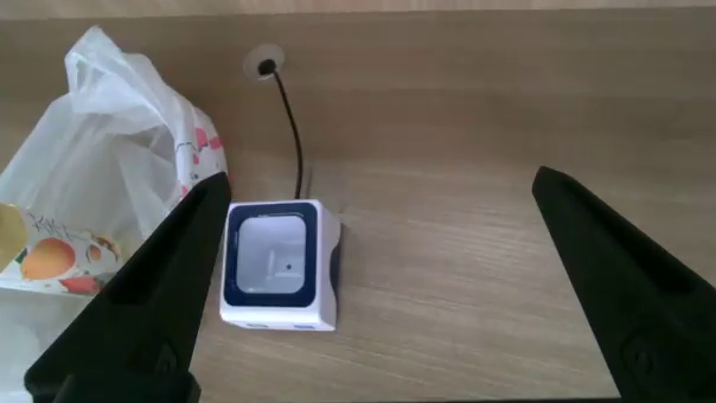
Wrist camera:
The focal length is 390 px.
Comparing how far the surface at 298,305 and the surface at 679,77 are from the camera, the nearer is the surface at 298,305.
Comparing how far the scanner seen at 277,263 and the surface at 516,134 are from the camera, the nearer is the scanner seen at 277,263.
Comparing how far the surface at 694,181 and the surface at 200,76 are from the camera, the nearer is the surface at 694,181.
